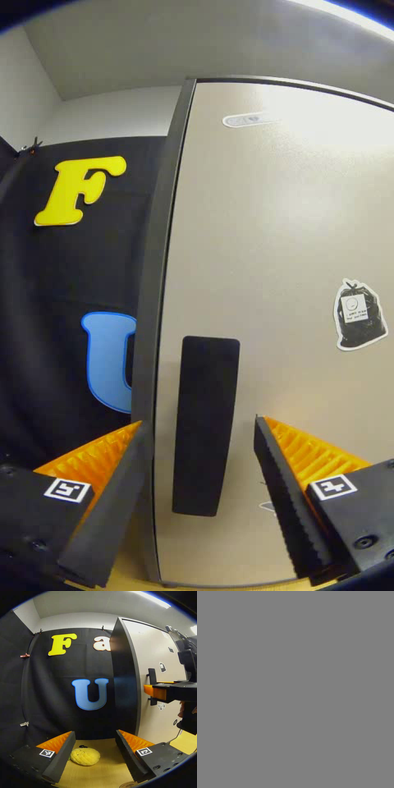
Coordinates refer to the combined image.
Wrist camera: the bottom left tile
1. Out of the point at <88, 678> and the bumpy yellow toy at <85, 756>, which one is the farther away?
the point at <88, 678>
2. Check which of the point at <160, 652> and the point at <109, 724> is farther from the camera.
the point at <109, 724>
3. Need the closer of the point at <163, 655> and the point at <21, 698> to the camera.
the point at <163, 655>
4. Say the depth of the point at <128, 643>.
roughly 314 mm
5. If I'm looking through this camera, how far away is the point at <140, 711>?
roughly 304 mm
